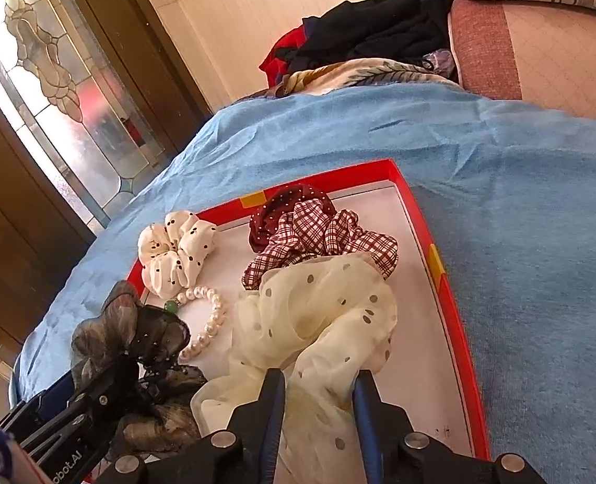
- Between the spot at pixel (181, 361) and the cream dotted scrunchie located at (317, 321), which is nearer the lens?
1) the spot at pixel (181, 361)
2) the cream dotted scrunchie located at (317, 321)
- 2
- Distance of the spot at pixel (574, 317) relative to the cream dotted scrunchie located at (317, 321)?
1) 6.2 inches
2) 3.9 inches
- 1
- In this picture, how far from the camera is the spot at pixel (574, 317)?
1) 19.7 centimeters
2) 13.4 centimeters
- 2
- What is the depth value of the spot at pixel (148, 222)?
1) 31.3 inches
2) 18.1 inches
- 2
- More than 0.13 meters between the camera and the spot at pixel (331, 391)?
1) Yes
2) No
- 2
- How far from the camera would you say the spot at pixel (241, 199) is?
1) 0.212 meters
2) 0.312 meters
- 2
